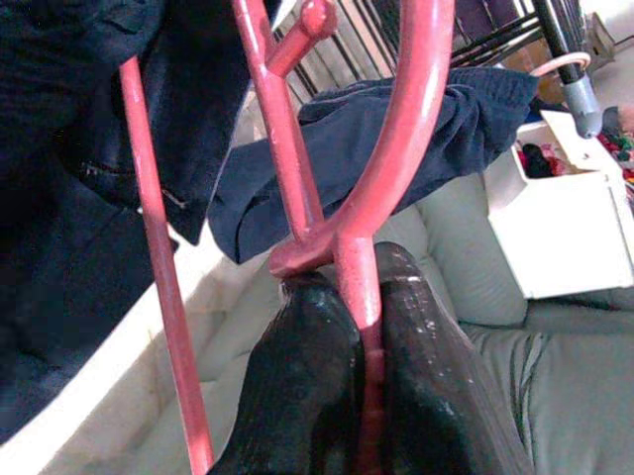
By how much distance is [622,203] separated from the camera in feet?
2.769

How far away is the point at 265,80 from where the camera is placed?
0.339ft

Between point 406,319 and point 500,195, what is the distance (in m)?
1.020

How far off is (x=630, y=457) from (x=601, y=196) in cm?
50.1

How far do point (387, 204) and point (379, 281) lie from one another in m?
0.016

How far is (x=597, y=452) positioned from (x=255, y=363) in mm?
923

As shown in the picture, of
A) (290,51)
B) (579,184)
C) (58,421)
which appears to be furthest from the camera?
(579,184)

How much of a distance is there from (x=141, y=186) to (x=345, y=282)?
121 mm

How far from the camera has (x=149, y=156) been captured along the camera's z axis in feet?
0.539

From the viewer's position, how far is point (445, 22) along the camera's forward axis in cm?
6.1

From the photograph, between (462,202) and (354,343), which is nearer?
(354,343)

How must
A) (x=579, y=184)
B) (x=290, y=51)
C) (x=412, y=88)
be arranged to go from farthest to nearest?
(x=579, y=184) → (x=290, y=51) → (x=412, y=88)

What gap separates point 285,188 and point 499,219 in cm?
95.8

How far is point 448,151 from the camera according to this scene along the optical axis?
0.396 metres

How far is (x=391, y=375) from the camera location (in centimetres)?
6.1

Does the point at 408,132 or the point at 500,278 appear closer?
the point at 408,132

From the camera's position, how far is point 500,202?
96.1cm

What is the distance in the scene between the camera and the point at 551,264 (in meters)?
0.963

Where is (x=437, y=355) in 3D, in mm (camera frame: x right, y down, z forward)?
(18, 18, 59)

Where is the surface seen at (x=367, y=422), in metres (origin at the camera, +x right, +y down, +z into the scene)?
(0.008, 0.031, 0.066)

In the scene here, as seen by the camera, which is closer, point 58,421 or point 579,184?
point 58,421

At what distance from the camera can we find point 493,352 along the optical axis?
91.3 centimetres

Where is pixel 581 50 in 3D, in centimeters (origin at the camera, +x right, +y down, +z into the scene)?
(23.6, -16.1, 34.9)
